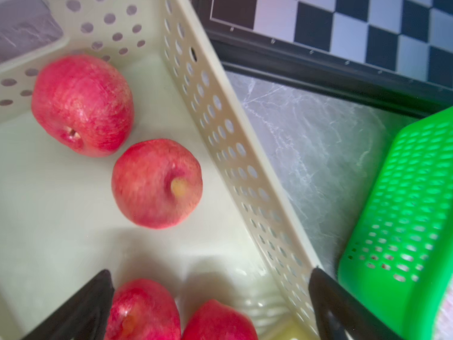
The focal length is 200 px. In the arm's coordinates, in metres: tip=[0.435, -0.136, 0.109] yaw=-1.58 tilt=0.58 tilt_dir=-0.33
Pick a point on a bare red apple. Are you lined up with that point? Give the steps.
Bare red apple: at (219, 329)
Spot straight below the gripper: (192, 234)
Error right in the image ≈ 0.014 m
Error up in the image ≈ -0.051 m
Image right, in the arm's axes = (cos(yaw), sin(yaw)) = (cos(-1.58), sin(-1.58)) = (-0.009, -1.000)
Image up, in the arm's axes = (-sin(yaw), cos(yaw)) = (1.000, -0.009)
Move = error right * image right + error up * image up = 0.014 * (-0.009, -1.000) + (-0.051) * (1.000, -0.009) = (-0.051, -0.014) m
Goal = tip + move = (0.435, -0.136) + (-0.051, -0.014) = (0.384, -0.150) m
Length of the move = sqrt((-0.051)^2 + (-0.014)^2) = 0.053 m
Lined up (within 0.02 m)? 0.053 >= 0.02, so no
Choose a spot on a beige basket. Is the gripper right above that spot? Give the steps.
Beige basket: at (29, 224)
Spot straight below the gripper: (192, 234)
Error right in the image ≈ -0.128 m
Error up in the image ≈ 0.013 m
Image right, in the arm's axes = (cos(yaw), sin(yaw)) = (cos(-1.58), sin(-1.58)) = (-0.009, -1.000)
Image up, in the arm's axes = (-sin(yaw), cos(yaw)) = (1.000, -0.009)
Move = error right * image right + error up * image up = -0.128 * (-0.009, -1.000) + 0.013 * (1.000, -0.009) = (0.014, 0.128) m
Goal = tip + move = (0.435, -0.136) + (0.014, 0.128) = (0.449, -0.008) m
Length of the move = sqrt(0.014^2 + 0.128^2) = 0.129 m
Lined up (within 0.02 m)? 0.129 >= 0.02, so no
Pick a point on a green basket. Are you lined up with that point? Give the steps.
Green basket: at (430, 231)
Spot straight below the gripper: (192, 234)
Error right in the image ≈ 0.143 m
Error up in the image ≈ 0.013 m
Image right, in the arm's axes = (cos(yaw), sin(yaw)) = (cos(-1.58), sin(-1.58)) = (-0.009, -1.000)
Image up, in the arm's axes = (-sin(yaw), cos(yaw)) = (1.000, -0.009)
Move = error right * image right + error up * image up = 0.143 * (-0.009, -1.000) + 0.013 * (1.000, -0.009) = (0.012, -0.143) m
Goal = tip + move = (0.435, -0.136) + (0.012, -0.143) = (0.447, -0.279) m
Length of the move = sqrt(0.012^2 + (-0.143)^2) = 0.144 m
Lined up (within 0.02 m)? 0.144 >= 0.02, so no
